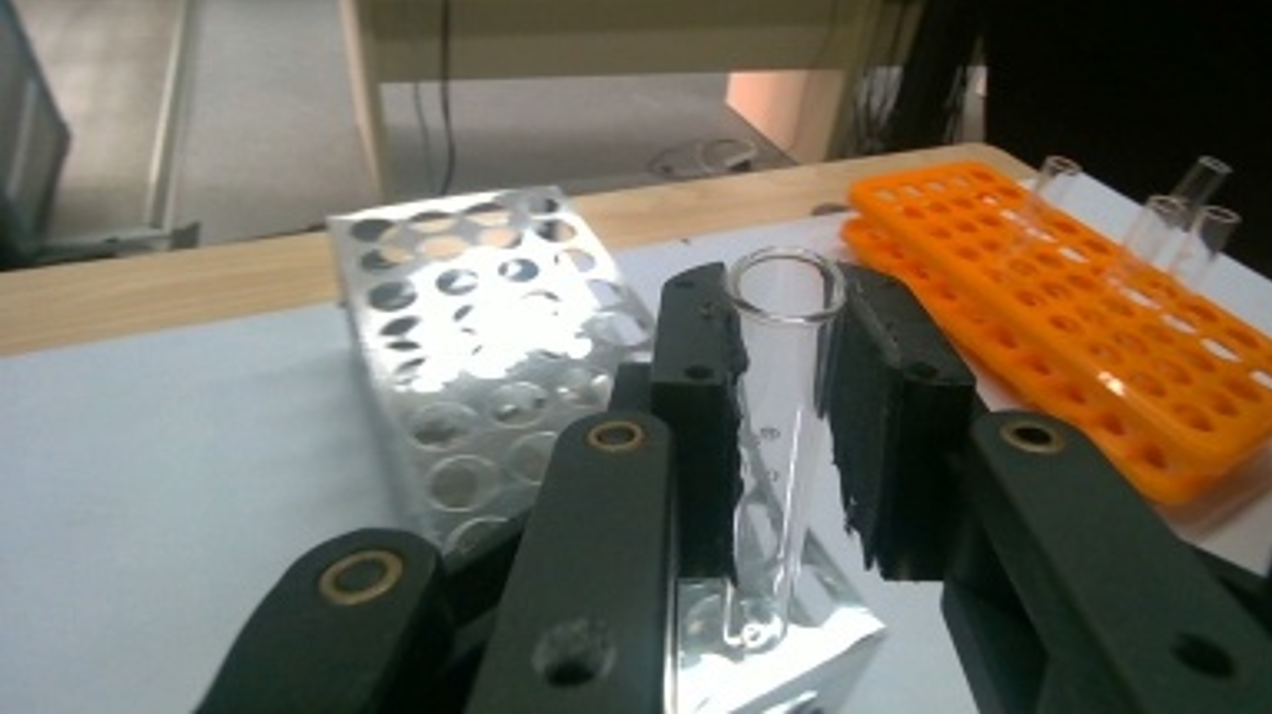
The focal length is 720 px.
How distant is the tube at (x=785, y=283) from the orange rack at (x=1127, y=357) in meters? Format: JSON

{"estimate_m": 0.294}

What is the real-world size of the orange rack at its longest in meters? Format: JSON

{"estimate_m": 0.240}

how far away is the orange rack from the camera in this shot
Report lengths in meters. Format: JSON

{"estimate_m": 0.339}

